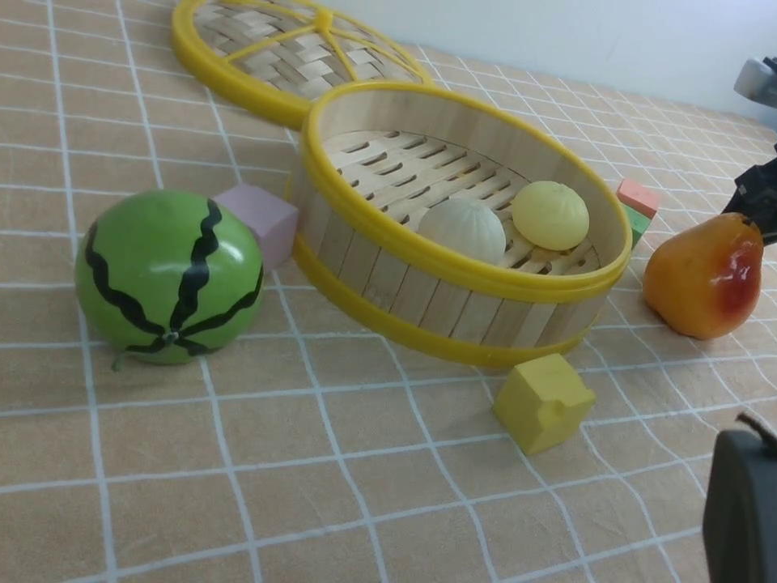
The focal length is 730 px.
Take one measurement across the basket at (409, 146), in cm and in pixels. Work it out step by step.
Real size ≈ 19.3 cm
Opposite edges: (302, 161), (606, 296)
Size in the image = sqrt((606 - 302)^2 + (296 - 161)^2) = 333 px
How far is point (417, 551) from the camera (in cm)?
30.9
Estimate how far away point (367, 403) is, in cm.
36.4
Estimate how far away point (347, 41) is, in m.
0.619
